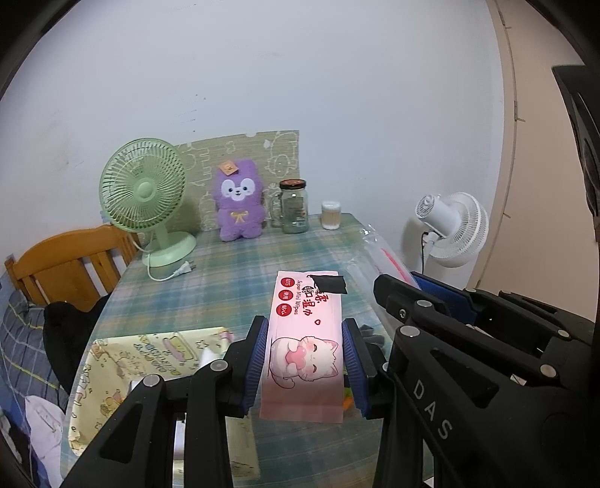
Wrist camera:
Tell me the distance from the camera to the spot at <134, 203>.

Looks like 0.388 m.

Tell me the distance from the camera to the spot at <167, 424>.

Looks like 0.051 m.

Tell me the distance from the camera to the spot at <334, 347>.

Looks like 0.111 m.

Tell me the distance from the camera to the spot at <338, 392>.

Looks like 0.097 m.

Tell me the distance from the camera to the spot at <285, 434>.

Looks like 0.214 m.

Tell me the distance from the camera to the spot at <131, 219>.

Looks like 0.402 m.

